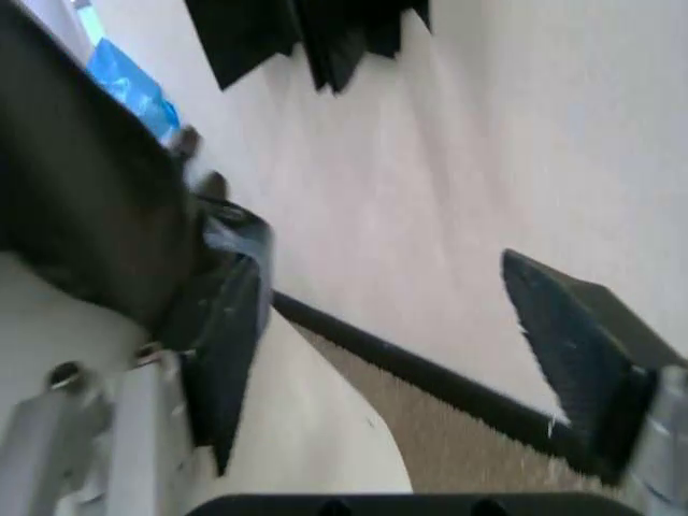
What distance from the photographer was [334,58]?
0.23 metres

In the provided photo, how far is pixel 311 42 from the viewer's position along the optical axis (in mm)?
225
